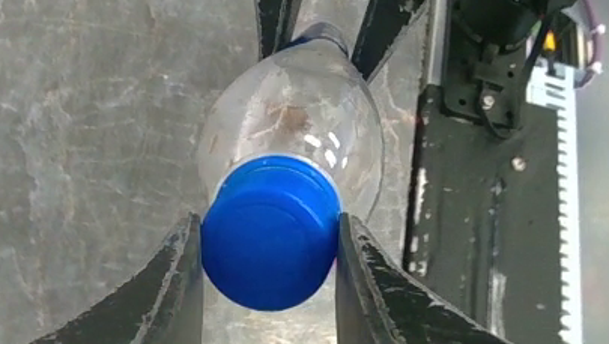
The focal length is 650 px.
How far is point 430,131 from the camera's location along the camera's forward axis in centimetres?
50.5

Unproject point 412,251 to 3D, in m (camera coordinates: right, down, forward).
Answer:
(0.075, 0.056, 0.461)

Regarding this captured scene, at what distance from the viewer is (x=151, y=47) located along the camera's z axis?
48.3 centimetres

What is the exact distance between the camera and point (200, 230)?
0.451 ft

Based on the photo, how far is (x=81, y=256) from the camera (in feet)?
1.34

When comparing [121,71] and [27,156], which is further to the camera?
[121,71]

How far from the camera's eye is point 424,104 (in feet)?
1.70

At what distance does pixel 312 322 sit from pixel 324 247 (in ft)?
0.97

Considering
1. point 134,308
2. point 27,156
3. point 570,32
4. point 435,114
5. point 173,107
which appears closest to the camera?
point 134,308

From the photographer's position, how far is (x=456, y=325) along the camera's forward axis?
89 mm

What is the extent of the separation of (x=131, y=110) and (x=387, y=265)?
37.4cm

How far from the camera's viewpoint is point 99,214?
0.42 meters

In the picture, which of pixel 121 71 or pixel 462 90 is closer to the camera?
pixel 121 71

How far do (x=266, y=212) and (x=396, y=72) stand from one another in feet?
1.33

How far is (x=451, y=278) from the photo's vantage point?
0.46 m

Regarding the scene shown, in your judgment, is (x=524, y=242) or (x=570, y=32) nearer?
(x=524, y=242)

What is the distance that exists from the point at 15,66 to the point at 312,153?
0.35 m

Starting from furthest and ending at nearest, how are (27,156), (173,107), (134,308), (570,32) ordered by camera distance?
(570,32) → (173,107) → (27,156) → (134,308)

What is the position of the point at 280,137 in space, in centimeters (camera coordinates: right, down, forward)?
(-0.7, -0.9, 17.4)

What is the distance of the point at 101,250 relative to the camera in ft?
1.35

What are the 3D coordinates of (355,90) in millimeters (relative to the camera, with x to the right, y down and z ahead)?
(16, -26, 206)

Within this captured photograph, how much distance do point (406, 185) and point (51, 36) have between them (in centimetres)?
28.3
